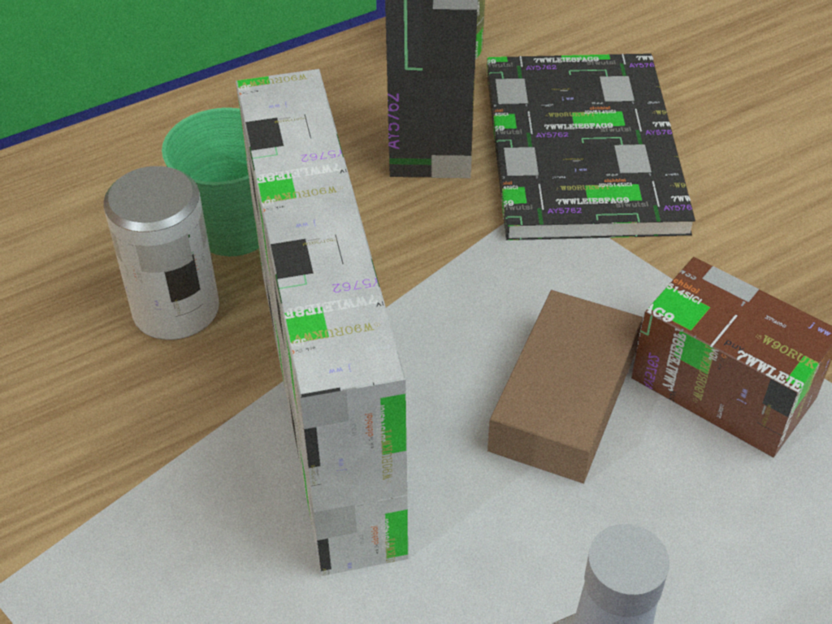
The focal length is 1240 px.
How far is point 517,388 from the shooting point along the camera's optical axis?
84.9 centimetres

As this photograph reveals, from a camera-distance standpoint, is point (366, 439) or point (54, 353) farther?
point (54, 353)

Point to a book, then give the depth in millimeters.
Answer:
[585,149], 1047 millimeters

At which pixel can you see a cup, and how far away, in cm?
(217, 159), 99.6 cm

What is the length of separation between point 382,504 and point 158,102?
524mm

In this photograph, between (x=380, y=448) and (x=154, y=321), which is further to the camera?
(x=154, y=321)

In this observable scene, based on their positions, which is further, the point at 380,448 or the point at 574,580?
the point at 574,580

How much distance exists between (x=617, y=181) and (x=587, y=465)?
29.1 centimetres

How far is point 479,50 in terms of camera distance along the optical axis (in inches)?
45.26

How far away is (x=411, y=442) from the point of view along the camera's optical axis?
86.6 cm

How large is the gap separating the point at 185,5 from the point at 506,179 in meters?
1.460

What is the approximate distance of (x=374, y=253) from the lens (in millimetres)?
989

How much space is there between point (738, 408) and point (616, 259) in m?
0.185

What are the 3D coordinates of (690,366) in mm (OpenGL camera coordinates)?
(189, -37, -852)

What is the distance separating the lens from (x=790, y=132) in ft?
3.569

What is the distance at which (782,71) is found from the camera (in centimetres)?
114.5

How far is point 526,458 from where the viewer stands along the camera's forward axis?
33.36 inches

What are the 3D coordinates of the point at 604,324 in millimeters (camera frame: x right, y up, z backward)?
(135, -9, -887)

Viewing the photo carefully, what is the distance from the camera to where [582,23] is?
1.196m
